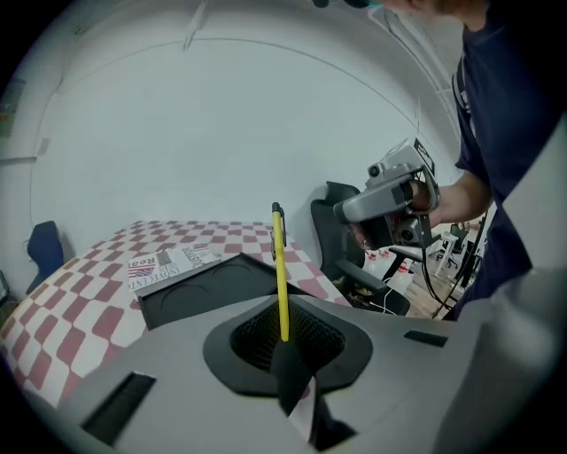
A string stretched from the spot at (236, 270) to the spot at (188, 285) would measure 10 centimetres.
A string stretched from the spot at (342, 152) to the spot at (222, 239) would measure 103 centimetres.
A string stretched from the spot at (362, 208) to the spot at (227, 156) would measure 83 centimetres.
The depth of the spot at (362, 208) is 12 centimetres.
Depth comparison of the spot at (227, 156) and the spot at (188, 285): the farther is the spot at (227, 156).
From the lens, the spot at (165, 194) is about 66 centimetres away.
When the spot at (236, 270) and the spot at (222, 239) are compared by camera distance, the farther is the spot at (222, 239).
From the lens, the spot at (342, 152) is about 91 centimetres away.
